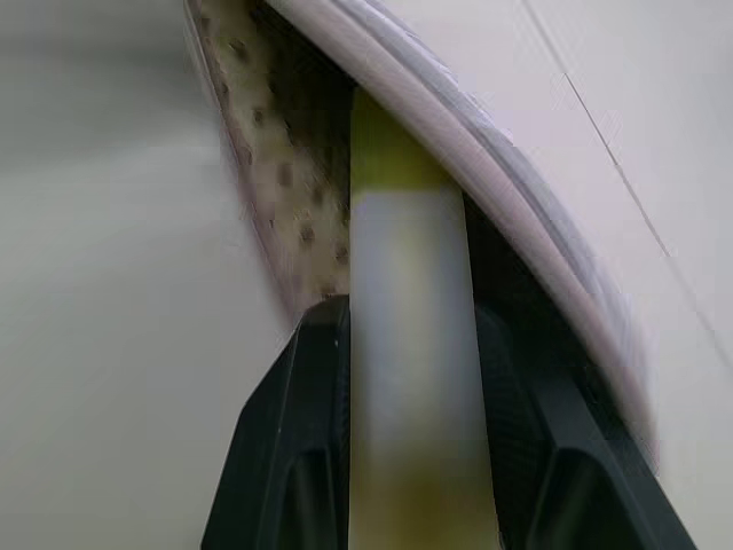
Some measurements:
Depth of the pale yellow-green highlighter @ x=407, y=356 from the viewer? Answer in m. ~0.076 metres
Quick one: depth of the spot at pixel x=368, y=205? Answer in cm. ~8.9 centimetres
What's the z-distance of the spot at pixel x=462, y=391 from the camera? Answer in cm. ~7.4 centimetres
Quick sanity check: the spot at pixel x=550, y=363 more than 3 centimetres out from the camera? yes
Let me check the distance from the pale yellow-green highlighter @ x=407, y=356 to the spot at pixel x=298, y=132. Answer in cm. ~6.4 centimetres
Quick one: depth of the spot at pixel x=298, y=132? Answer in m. ~0.110 metres
